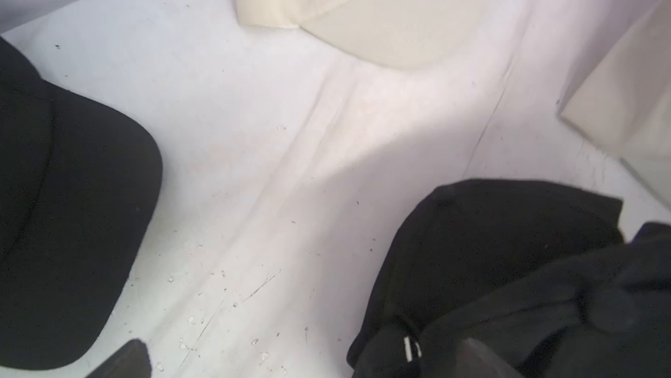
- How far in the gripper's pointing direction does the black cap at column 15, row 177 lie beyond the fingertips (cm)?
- The black cap at column 15, row 177 is 11.7 centimeters ahead.
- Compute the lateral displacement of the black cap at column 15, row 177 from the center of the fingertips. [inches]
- Estimate: 7.4 inches left.
